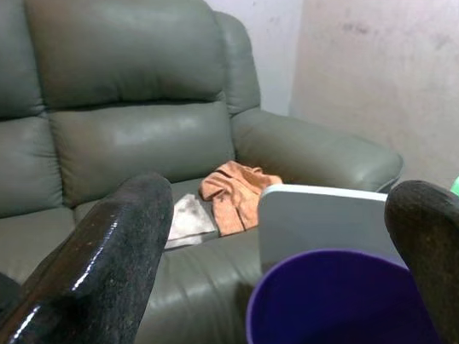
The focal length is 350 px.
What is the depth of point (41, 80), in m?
0.877
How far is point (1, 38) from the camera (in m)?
0.825
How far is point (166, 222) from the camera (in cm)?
9.7
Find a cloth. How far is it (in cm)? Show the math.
Pixel: (235, 186)
Opposite edges: (213, 209), (276, 175)
Span in the image = √((276 - 213)² + (209 - 175)²) = 72 px
Actual span ≈ 19.4 cm
Distance = focal length × actual span / span in the image = 350 × 19.4 / 72 = 94.3 cm
